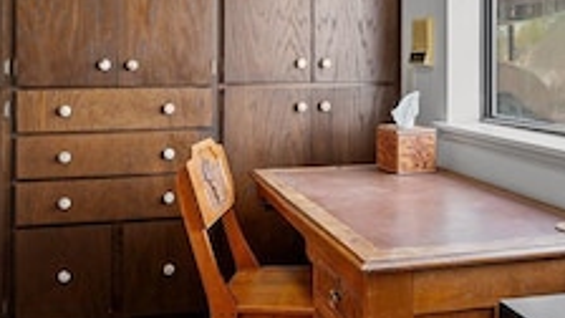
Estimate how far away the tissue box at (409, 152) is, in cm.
250.4
